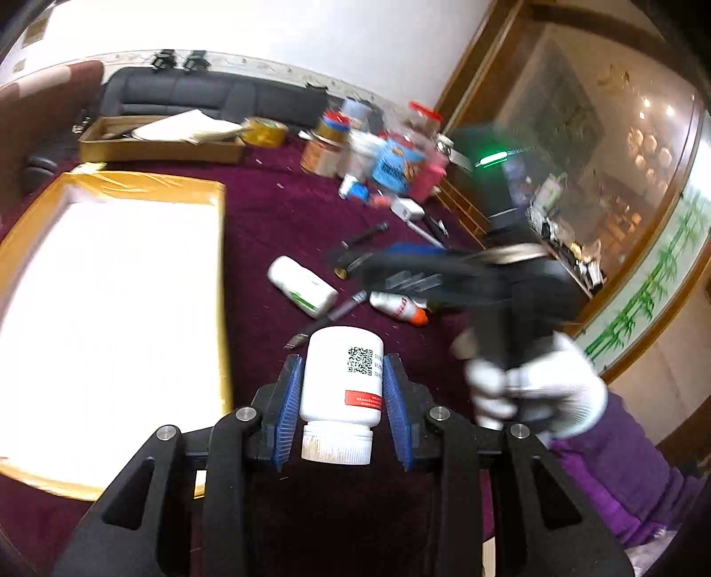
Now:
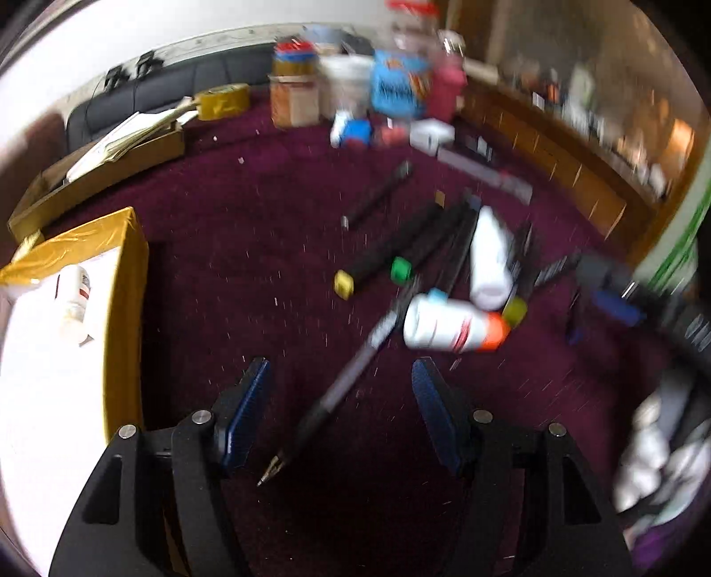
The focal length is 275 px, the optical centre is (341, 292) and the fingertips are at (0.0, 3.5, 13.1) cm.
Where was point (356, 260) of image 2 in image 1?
[349, 263]
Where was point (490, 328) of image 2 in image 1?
[416, 310]
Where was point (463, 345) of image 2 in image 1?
[401, 314]
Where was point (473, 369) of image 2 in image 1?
[406, 337]
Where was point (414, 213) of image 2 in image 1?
[386, 249]
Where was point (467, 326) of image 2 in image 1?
[404, 303]
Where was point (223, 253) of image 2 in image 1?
[269, 237]
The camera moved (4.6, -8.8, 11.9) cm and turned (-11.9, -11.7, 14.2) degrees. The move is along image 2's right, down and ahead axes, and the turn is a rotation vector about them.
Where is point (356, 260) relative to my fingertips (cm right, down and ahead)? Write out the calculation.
Same point in image 1: (349, 263)
Lens distortion: small
With the camera's turn undone = (349, 263) rotated by (11.9, 11.7, -14.2) degrees = (392, 194)
Parallax in y = 194 - 260 = -66 px
Pixels from centre = 194 - 292 = -98 px
Depth = (focal length * move down - pixels from centre * move ahead) / parallax = (275 * (-8.8) - (-98) * 11.9) / (-66) = (-2420 - (-1166.2)) / (-66) = -1253.8 / (-66) = 19.0 cm
Right of the camera = (x - centre x) * depth / focal length = (356 - 341) * 19.0 / 275 = 1.0 cm
Down from the camera = (y - centre y) * depth / focal length = (260 - 292) * 19.0 / 275 = -2.2 cm
Offset = (right, down, depth) - fingertips = (1.0, -2.2, 19.0) - (0.0, 3.5, 13.1) = (1.0, -5.7, 5.9) cm
Between the fingers? no
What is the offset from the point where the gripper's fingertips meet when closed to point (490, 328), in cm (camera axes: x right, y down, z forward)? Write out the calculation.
Same point in image 1: (416, 310)
Lens distortion: significant, but it mostly cancels in the depth
With the camera's turn undone = (416, 310) rotated by (11.9, 11.7, -14.2) degrees = (477, 224)
Parallax in y = 224 - 328 = -104 px
Pixels from centre = 224 - 292 = -68 px
Depth = (focal length * move down - pixels from centre * move ahead) / parallax = (275 * (-8.8) - (-68) * 11.9) / (-104) = (-2420 - (-809.2)) / (-104) = -1610.8 / (-104) = 15.5 cm
Right of the camera: about 9.5 cm
Down from the camera: about 2.3 cm
Offset = (right, down, depth) - fingertips = (9.5, 2.3, 15.5) - (0.0, 3.5, 13.1) = (9.5, -1.2, 2.4) cm
Between the fingers? no
